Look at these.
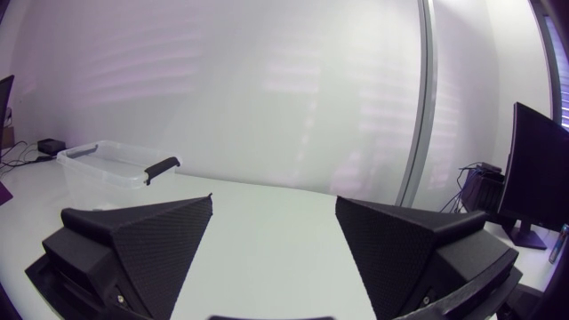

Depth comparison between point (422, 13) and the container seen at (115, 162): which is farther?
point (422, 13)

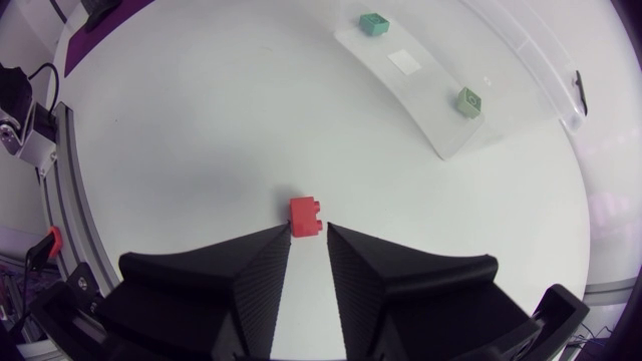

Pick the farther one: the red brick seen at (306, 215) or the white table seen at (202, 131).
white table

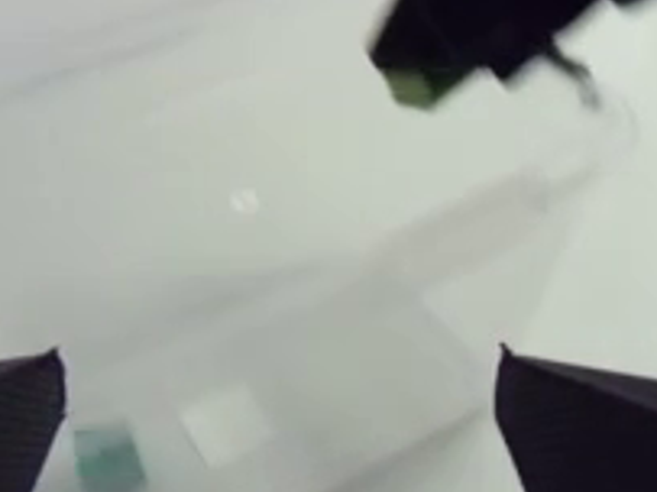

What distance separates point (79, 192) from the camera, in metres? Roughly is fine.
0.52

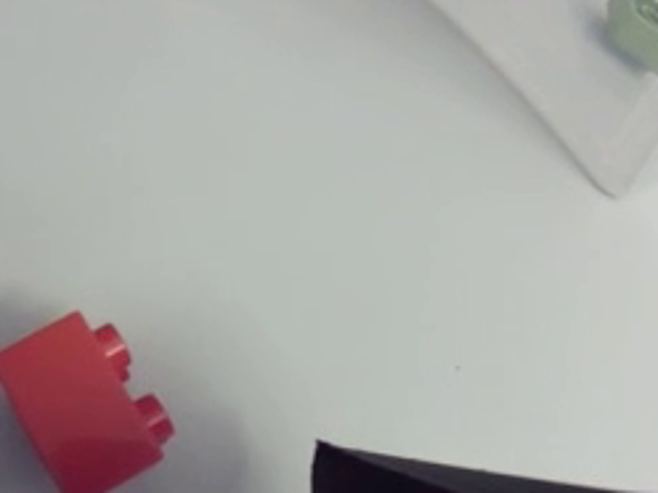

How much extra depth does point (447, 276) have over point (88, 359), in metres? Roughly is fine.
0.07

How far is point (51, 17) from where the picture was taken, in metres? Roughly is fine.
0.16

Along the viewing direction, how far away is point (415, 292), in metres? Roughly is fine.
0.16

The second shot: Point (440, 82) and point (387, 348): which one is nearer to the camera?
point (387, 348)

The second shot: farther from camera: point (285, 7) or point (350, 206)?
point (285, 7)

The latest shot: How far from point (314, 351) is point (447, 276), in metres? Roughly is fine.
0.05

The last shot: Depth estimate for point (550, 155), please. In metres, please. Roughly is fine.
0.20

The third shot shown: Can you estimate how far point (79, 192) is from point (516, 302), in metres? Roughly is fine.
0.34

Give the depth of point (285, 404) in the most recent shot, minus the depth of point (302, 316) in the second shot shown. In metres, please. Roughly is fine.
-0.04

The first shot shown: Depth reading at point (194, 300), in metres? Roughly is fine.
0.24

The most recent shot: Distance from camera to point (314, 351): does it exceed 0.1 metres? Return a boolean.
true

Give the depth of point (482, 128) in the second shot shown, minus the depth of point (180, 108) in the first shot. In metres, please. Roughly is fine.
-0.47

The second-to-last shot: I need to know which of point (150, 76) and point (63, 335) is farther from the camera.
point (150, 76)

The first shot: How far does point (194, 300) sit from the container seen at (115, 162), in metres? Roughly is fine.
0.40

